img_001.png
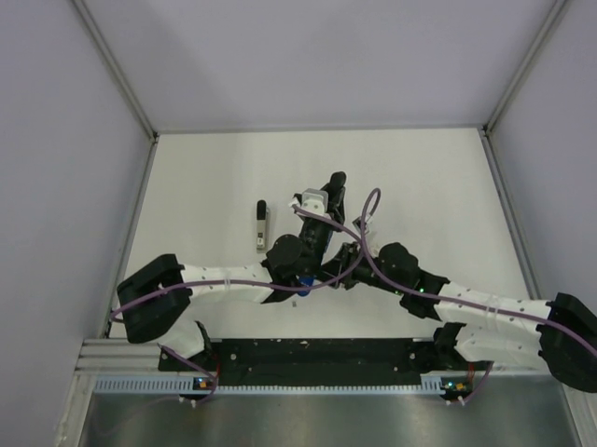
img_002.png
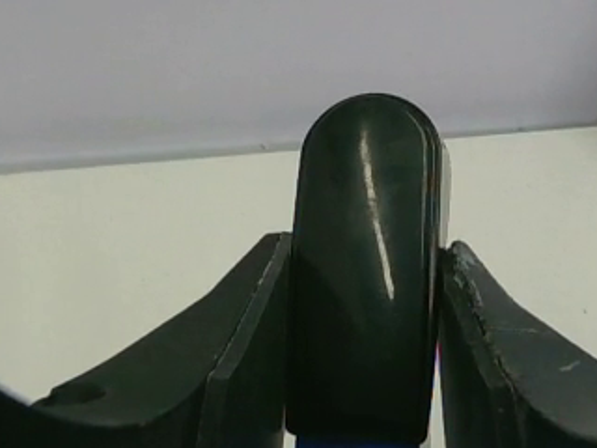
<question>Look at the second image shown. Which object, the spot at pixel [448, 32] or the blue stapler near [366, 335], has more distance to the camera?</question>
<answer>The spot at pixel [448, 32]</answer>
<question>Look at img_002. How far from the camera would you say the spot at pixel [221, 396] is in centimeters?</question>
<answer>Approx. 8.1 cm</answer>
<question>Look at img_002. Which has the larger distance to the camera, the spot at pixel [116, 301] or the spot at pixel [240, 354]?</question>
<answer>The spot at pixel [116, 301]</answer>
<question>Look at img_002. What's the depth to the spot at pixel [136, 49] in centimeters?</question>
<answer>Approx. 62.0 cm</answer>
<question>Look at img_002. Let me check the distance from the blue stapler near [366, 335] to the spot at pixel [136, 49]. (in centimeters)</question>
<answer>Approx. 53.9 cm</answer>
